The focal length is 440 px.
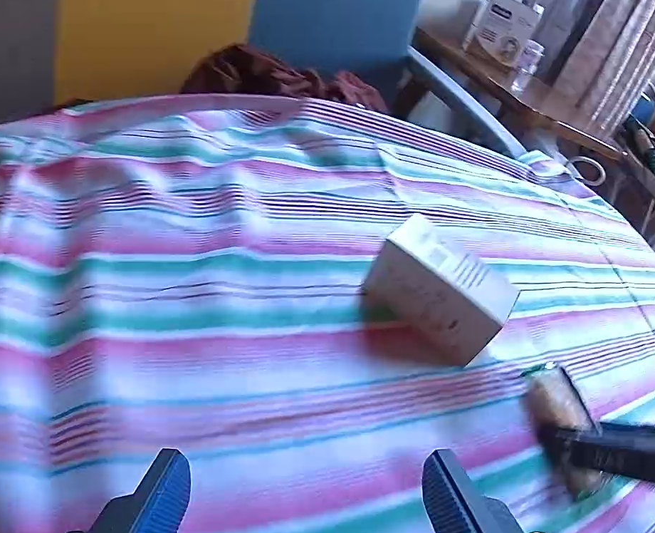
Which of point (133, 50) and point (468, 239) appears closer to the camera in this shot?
point (468, 239)

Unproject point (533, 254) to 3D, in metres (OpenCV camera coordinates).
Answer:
(0.227, -0.020, 0.446)

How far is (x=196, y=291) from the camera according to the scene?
26.1 centimetres

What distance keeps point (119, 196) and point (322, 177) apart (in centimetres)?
18.3

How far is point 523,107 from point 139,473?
3.284 ft

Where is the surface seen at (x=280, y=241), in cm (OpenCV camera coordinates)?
(-3.4, -1.9, 32.4)

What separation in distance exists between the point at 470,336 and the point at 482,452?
0.254ft

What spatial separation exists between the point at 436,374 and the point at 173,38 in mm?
789

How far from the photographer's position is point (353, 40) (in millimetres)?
875

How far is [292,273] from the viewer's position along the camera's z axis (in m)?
0.30

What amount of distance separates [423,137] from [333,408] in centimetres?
39.6

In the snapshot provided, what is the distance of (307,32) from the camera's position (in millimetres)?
832

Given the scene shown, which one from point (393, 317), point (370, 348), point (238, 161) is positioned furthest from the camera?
point (238, 161)

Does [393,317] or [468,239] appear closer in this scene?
[393,317]

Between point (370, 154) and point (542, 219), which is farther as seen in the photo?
point (542, 219)

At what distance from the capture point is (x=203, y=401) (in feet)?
0.70

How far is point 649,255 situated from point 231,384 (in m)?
0.74

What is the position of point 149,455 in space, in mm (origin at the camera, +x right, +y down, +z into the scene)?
(-85, 87, 180)

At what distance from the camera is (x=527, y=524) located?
215mm

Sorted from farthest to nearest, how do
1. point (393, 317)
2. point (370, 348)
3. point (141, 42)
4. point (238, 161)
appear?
point (141, 42) > point (238, 161) > point (393, 317) > point (370, 348)

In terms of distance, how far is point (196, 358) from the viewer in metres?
0.23

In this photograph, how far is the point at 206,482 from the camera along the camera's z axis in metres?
0.18

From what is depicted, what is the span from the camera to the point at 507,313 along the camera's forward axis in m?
0.27
